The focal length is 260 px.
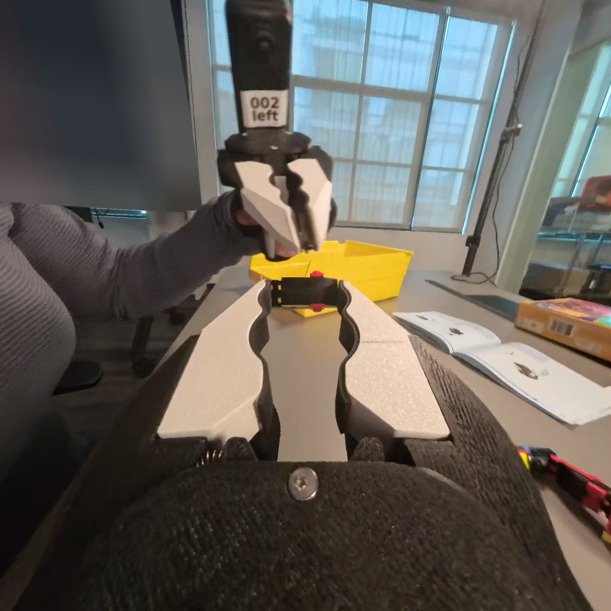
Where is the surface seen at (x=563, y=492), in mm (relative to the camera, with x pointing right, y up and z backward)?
(181, -131, -180)

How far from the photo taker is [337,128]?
8.901 ft

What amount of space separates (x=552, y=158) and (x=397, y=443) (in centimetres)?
398.9

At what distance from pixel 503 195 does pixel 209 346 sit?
384.5 cm

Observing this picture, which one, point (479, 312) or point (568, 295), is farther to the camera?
point (568, 295)

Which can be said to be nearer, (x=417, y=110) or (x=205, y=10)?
(x=205, y=10)

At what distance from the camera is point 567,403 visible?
265 mm

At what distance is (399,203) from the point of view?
3.06 m

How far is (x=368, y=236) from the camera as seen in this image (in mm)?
3060

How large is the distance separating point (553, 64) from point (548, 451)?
3.89 meters

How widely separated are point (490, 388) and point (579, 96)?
388.4 centimetres

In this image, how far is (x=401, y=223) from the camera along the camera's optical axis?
3.15 metres

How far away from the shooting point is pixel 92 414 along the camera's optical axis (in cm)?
114.9

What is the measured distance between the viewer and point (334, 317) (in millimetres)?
460

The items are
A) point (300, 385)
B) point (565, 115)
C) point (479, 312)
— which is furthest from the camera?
point (565, 115)

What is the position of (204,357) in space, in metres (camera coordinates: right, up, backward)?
(-0.033, -0.017, -0.085)

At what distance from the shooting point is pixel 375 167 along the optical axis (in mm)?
2895

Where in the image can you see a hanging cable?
[486,205]
